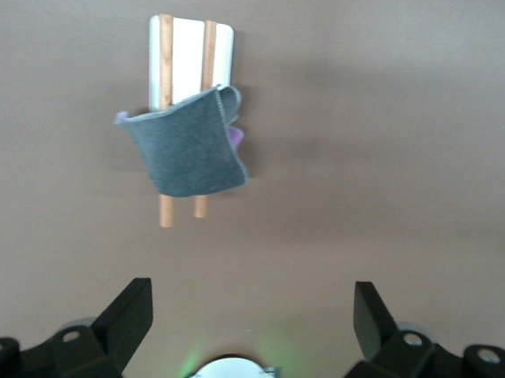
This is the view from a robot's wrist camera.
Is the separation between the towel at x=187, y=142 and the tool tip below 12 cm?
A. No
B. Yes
A.

